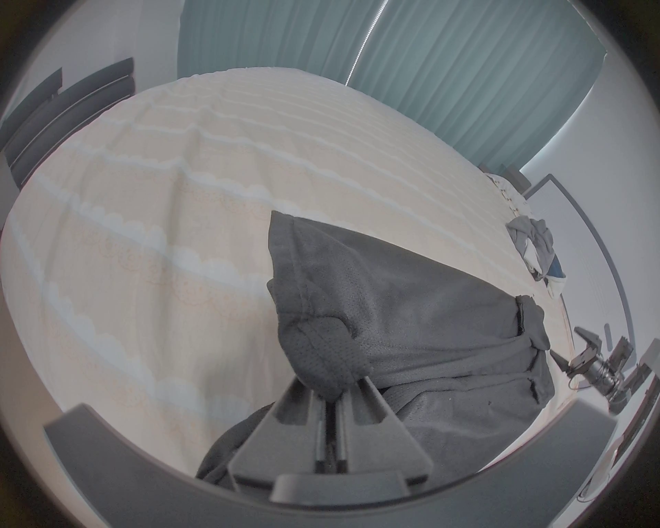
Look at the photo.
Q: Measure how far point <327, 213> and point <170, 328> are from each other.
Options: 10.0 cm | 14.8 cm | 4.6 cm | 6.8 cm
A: 14.8 cm
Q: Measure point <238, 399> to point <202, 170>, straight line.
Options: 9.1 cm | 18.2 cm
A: 18.2 cm
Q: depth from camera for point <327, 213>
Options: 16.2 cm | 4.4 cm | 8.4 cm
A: 16.2 cm
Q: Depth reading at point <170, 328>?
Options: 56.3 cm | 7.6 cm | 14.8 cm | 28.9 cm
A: 7.6 cm
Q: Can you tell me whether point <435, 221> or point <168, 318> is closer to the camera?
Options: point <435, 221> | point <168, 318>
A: point <168, 318>
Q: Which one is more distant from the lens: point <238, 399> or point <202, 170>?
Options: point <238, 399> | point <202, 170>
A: point <202, 170>
